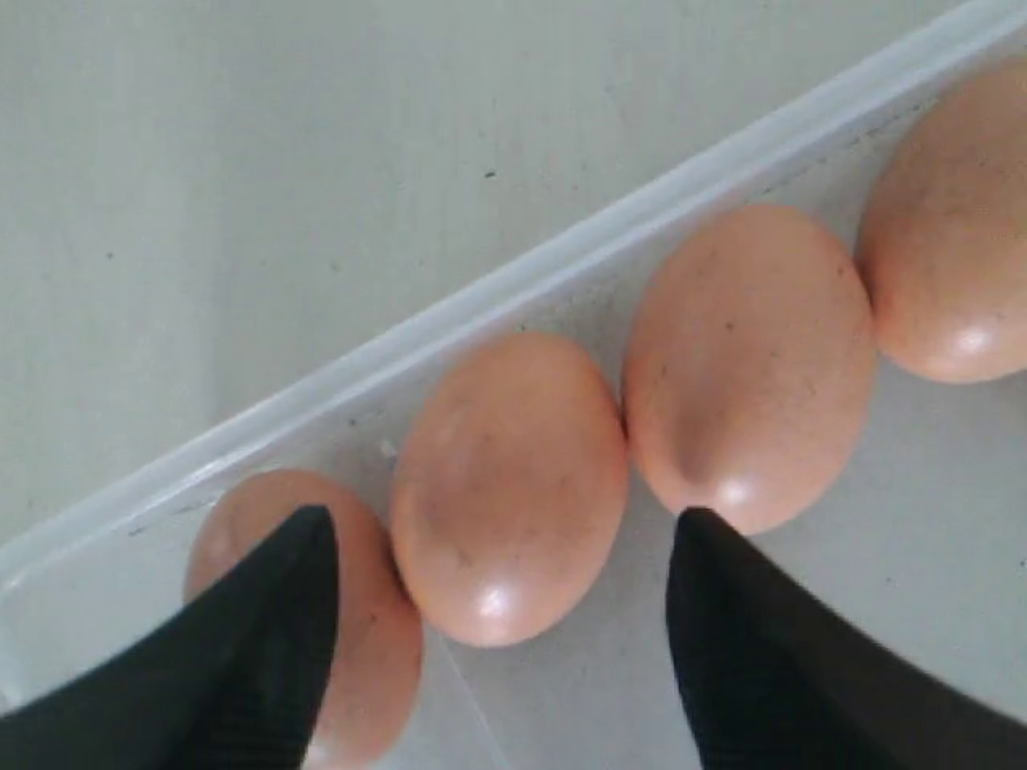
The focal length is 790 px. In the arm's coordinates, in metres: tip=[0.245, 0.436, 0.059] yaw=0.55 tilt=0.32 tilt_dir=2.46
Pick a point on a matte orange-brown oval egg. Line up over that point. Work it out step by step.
Matte orange-brown oval egg: pixel (942, 233)
Where the gripper would land: (513, 541)
Offset right in the picture ~ 0.066 m
Offset up in the picture ~ 0.051 m
Picture right, in the arm's axes = (cos(yaw), sin(yaw)) = (cos(0.55), sin(0.55)) = (0.853, 0.523)
Picture up, in the arm's axes = (-sin(yaw), cos(yaw)) = (-0.523, 0.853)
Move = offset right * picture right + offset up * picture up = 0.066 * (0.853, 0.523) + 0.051 * (-0.523, 0.853) = (0.030, 0.078) m
New position = tip + move = (0.245, 0.436) + (0.030, 0.078) = (0.275, 0.514) m
Distance to move = sqrt(0.030**2 + 0.078**2) = 0.084 m
Already lined up (within 0.02 m)? 0.084 >= 0.02, so no
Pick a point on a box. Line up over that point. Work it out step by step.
Box: pixel (915, 544)
Where the gripper would land: (513, 541)
Offset right in the picture ~ 0.080 m
Offset up in the picture ~ -0.009 m
Picture right, in the arm's axes = (cos(yaw), sin(yaw)) = (cos(0.55), sin(0.55)) = (0.853, 0.523)
Picture up, in the arm's axes = (-sin(yaw), cos(yaw)) = (-0.523, 0.853)
Move = offset right * picture right + offset up * picture up = 0.080 * (0.853, 0.523) + (-0.009) * (-0.523, 0.853) = (0.073, 0.034) m
New position = tip + move = (0.245, 0.436) + (0.073, 0.034) = (0.318, 0.470) m
Distance to move = sqrt(0.073**2 + 0.034**2) = 0.081 m
Already lined up (within 0.02 m)? 0.081 >= 0.02, so no
